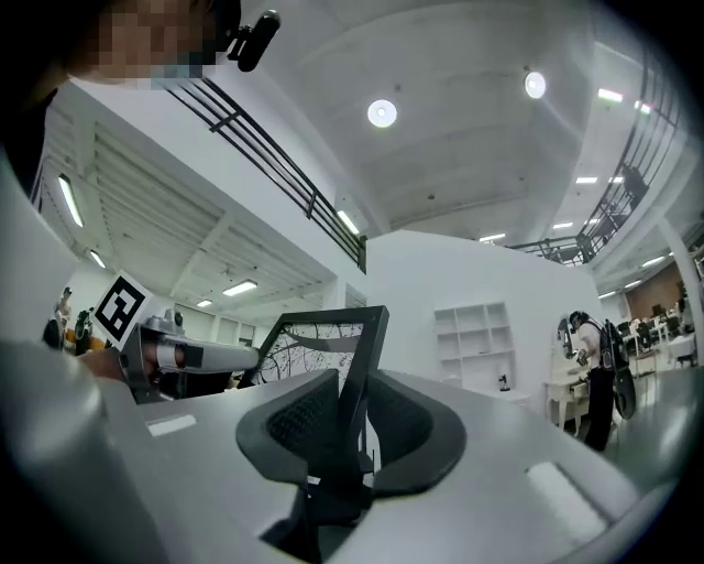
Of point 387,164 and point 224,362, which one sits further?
point 387,164

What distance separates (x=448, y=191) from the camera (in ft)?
14.618

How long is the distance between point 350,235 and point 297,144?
77.93 inches

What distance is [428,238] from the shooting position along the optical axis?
2.764m

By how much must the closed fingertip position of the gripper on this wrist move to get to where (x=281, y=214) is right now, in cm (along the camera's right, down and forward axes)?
(-71.5, -78.6, 143.8)

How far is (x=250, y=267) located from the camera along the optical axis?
8.147 feet

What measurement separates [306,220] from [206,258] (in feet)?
6.084

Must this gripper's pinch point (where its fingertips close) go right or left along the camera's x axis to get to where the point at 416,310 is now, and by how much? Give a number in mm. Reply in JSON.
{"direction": "right", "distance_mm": 984}

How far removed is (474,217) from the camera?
16.515 feet

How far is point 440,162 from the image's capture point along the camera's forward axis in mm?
3680

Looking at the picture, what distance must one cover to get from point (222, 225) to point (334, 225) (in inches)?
72.81

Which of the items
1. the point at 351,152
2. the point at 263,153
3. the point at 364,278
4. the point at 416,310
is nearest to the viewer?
the point at 263,153

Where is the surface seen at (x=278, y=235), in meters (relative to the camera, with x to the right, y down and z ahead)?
(-0.710, -0.496, 1.506)

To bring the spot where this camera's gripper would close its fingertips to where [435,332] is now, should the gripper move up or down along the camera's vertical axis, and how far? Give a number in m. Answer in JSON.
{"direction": "down", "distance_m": 0.593}

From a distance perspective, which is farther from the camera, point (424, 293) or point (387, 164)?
point (387, 164)

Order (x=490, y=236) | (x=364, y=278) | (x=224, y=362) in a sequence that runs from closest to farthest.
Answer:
(x=224, y=362) → (x=364, y=278) → (x=490, y=236)

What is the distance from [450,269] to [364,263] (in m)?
1.713

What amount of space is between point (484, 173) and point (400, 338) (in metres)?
5.379

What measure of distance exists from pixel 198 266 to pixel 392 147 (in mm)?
5111

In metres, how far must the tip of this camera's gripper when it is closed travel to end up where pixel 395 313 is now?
2.604

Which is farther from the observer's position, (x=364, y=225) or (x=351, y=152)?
(x=364, y=225)

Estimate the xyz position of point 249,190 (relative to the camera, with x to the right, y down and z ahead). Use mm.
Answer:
(-912, -854, 1221)

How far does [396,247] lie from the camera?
3.018 meters

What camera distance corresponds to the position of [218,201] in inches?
41.66

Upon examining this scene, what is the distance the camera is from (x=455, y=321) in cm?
194.2

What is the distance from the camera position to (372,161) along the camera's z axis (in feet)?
12.897

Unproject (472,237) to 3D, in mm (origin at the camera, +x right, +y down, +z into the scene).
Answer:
(5072, -2054, 5968)
